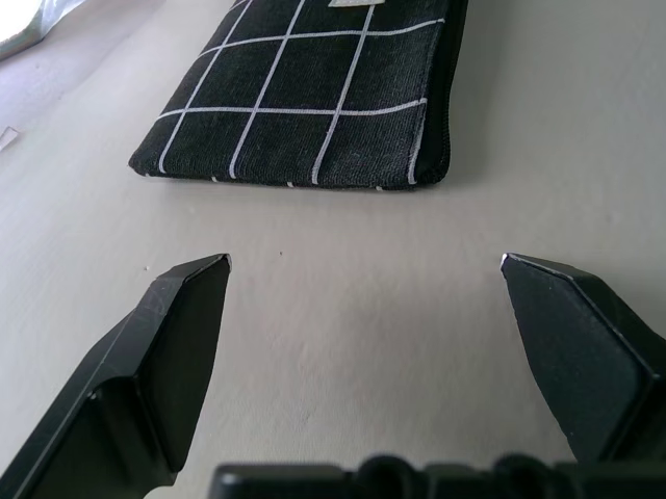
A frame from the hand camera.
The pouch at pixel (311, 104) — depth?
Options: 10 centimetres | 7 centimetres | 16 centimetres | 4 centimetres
16 centimetres
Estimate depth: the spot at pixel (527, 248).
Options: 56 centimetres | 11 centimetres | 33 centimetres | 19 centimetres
11 centimetres
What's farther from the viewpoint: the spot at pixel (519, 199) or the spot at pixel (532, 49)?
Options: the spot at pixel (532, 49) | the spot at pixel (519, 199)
the spot at pixel (532, 49)
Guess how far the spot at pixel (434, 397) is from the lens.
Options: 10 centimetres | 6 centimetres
10 centimetres
